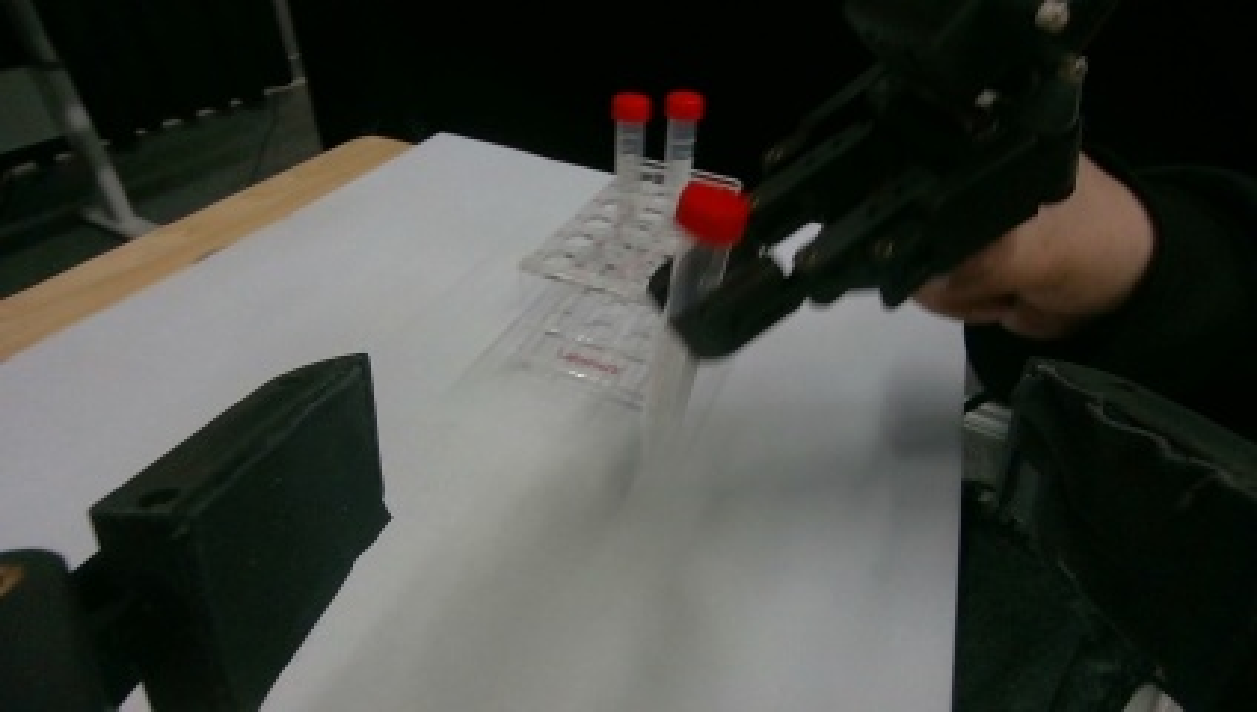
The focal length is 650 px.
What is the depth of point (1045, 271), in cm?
21.8
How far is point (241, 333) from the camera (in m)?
0.387
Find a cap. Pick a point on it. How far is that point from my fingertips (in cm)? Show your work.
Where the fingertips would meet: pixel (683, 400), depth ≈ 11.4 cm
Cap: pixel (712, 209), depth ≈ 18.9 cm
Forward = object depth - fingertip depth = 18.9 - 11.4 = 7.5 cm
Right of the fingertips ≈ 1.5 cm
Down from the fingertips ≈ -5.1 cm
Total distance = √(forward² + right² + down²) = √(7.5² + 1.5² + (-5.1)²) = 9.2 cm
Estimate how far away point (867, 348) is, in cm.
41.2
